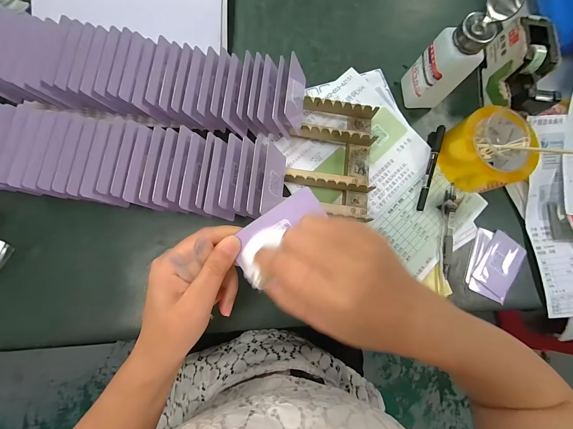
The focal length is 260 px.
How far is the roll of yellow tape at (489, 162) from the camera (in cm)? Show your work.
Edge pixels: (437, 158), (539, 157)
Actual size ≈ 14.2 cm
Size in the image = √((539 − 437)² + (158 − 157)²) = 102 px
Distance = focal length × actual size ÷ size in the image = 260 × 14.2 ÷ 102 = 36.2 cm
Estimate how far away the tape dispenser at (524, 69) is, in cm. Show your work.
Edge pixels: (527, 15), (528, 114)
Actual size ≈ 14.7 cm
Size in the image = √((528 − 527)² + (114 − 15)²) = 99 px
Distance = focal length × actual size ÷ size in the image = 260 × 14.7 ÷ 99 = 38.6 cm
